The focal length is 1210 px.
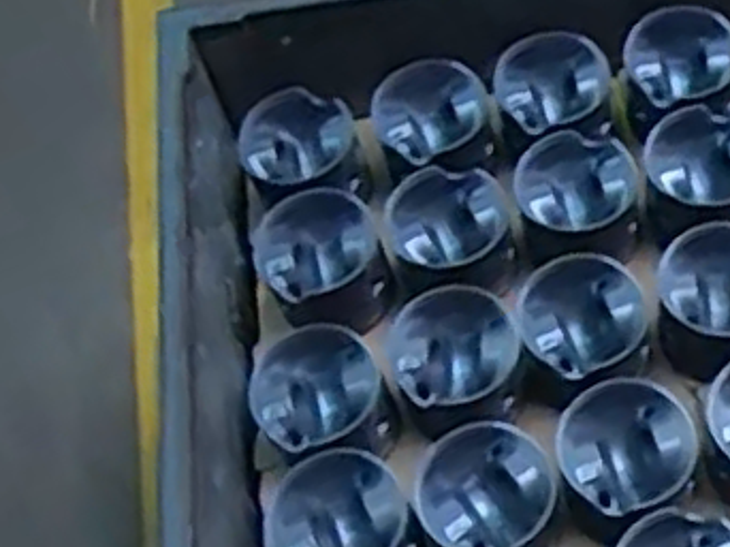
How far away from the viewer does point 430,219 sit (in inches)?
35.32

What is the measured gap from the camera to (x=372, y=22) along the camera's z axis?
3.096 feet

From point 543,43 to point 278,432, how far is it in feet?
1.201

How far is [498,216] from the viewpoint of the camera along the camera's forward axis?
87.0cm

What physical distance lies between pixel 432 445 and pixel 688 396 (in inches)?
7.86

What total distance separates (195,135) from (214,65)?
6.7 centimetres

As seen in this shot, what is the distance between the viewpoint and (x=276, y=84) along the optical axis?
96.6cm

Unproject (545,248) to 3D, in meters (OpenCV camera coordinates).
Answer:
(0.131, -0.018, 0.870)

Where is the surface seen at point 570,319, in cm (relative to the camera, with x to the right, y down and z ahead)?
(14.5, 3.2, 84.1)

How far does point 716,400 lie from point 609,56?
0.326 meters

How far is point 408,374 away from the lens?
2.709 ft

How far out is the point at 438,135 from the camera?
3.180 feet

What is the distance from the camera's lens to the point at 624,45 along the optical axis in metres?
0.939

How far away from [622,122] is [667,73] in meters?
0.066

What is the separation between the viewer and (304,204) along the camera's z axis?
2.983 ft

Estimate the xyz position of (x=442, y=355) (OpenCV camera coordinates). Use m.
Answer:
(0.055, 0.057, 0.840)

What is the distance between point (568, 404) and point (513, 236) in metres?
0.151

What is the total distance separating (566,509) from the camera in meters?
0.784
